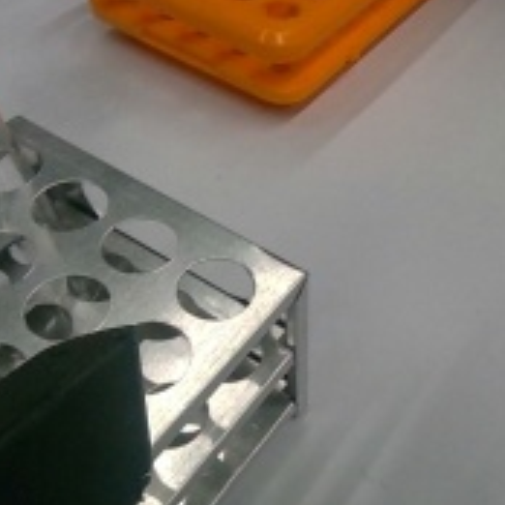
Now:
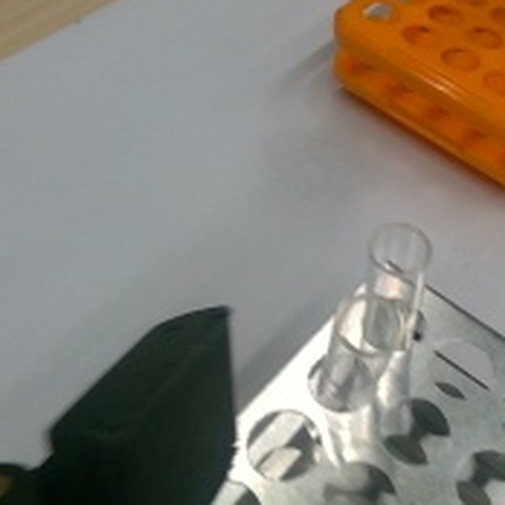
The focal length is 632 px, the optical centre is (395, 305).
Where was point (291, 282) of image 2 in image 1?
hidden
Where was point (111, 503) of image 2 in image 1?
on the gripper
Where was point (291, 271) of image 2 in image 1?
hidden
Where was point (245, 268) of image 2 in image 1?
out of view
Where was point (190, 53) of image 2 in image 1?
out of view
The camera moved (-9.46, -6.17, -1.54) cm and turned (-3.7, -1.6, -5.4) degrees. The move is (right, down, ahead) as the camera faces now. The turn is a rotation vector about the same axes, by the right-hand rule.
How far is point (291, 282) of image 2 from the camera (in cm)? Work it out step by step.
In image 1: hidden, so can't triangulate
Depth: about 26.9 cm
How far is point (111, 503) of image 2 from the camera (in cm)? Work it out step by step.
In image 1: it moves with the camera, so can't triangulate
Depth: about 6.4 cm
